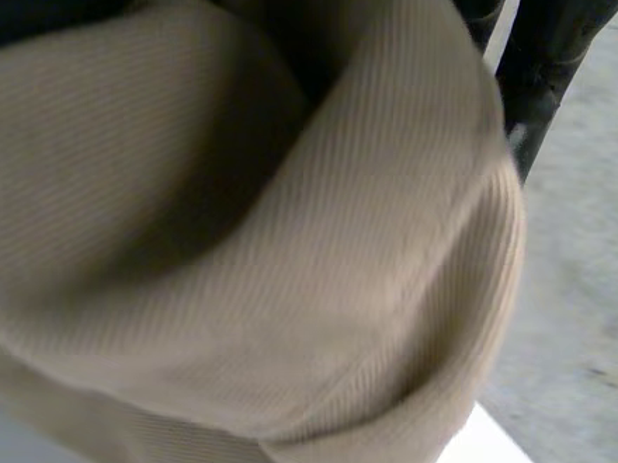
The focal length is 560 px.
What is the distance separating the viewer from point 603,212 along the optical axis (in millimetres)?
531

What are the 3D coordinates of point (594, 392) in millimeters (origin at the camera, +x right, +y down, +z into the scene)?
(278, 156, 538)

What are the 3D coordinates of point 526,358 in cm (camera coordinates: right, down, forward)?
(21.8, 12.8, 55.7)

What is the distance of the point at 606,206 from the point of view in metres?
0.530

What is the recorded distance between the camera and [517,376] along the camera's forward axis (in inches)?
22.07

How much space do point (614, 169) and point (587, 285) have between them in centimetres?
11.4

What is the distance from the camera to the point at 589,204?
0.535 m

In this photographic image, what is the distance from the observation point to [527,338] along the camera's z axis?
556 millimetres

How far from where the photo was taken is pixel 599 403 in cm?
53.7

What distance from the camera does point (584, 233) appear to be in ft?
1.762

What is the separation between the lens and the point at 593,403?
1.767ft

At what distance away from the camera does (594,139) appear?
532mm

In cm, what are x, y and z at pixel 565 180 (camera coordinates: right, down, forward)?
(24.9, -5.0, 54.1)
